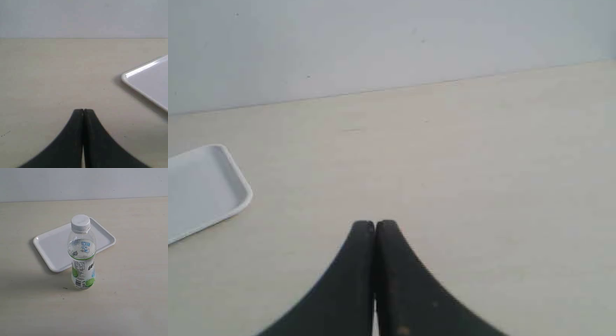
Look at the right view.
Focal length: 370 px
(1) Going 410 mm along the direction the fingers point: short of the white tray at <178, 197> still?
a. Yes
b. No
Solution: b
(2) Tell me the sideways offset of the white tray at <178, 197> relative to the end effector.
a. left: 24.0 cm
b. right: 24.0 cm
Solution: a
